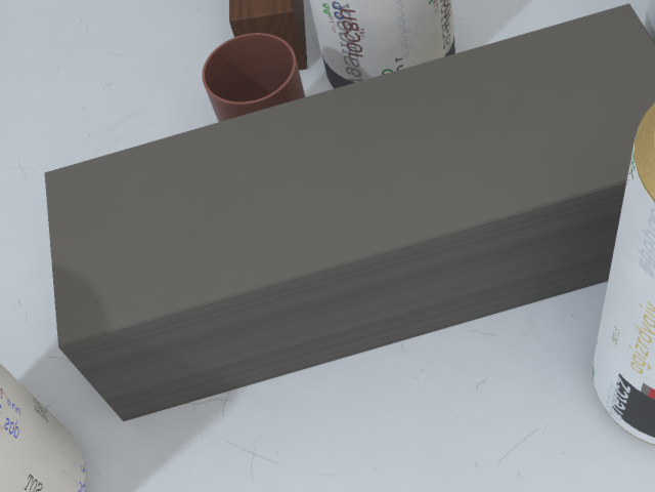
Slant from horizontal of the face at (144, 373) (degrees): 90
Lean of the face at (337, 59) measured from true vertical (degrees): 0
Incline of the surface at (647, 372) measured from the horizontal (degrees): 90
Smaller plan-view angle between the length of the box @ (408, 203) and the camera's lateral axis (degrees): 14
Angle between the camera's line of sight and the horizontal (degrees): 56
